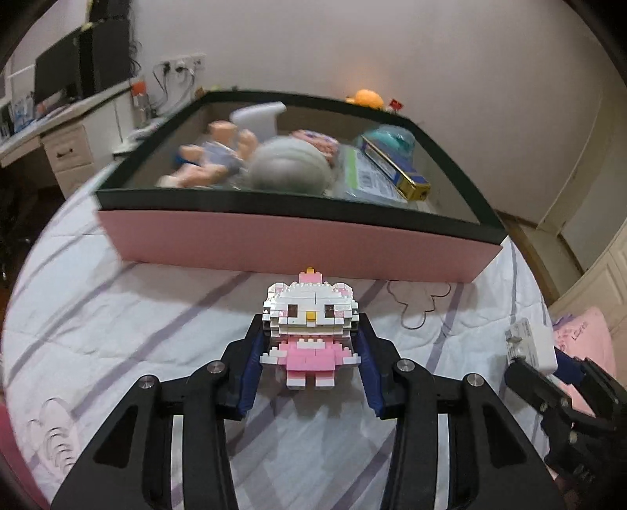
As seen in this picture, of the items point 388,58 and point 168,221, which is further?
point 388,58

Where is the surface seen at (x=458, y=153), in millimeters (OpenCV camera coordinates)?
(1027, -717, 1300)

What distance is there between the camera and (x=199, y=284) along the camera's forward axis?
134 millimetres

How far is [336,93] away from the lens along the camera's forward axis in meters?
1.027

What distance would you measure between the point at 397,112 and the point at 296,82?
0.566 m

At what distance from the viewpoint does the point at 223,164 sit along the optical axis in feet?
0.412

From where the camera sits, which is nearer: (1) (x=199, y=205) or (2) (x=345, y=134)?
(1) (x=199, y=205)

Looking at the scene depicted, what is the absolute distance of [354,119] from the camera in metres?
0.277

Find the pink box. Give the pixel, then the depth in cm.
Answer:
[290, 247], 13.0 cm

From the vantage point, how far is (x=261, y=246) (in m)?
0.129

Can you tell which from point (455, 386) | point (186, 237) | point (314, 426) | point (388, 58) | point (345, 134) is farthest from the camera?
point (388, 58)

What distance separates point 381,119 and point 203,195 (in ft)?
0.906

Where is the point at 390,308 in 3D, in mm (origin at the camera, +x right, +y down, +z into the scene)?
(52, 31, 144)

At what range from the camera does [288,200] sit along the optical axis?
110 mm

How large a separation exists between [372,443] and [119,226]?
0.183 m

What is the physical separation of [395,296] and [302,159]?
0.103 m

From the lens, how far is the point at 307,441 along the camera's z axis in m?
0.088

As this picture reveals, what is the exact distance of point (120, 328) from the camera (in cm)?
10.4
